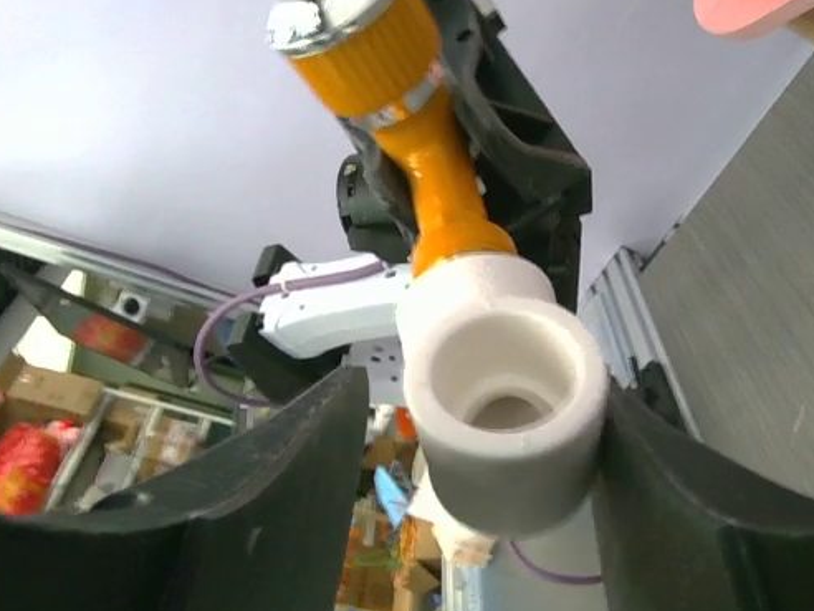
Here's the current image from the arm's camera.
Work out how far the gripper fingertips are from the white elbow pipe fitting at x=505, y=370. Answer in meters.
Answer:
0.020
